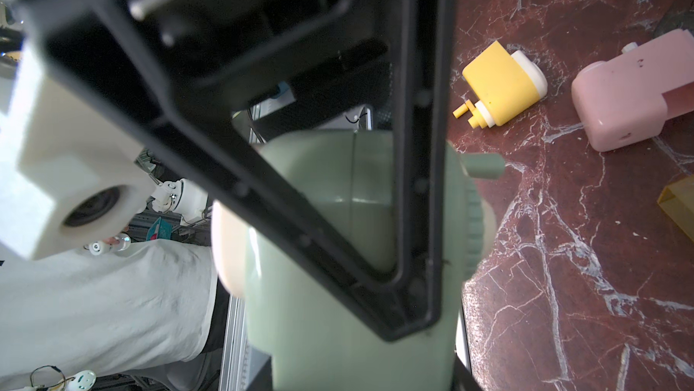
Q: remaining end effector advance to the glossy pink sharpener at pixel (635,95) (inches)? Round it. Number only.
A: 7
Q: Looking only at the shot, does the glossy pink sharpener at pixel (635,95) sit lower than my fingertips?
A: no
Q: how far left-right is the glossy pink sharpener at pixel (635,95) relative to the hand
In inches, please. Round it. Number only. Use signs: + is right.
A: 9
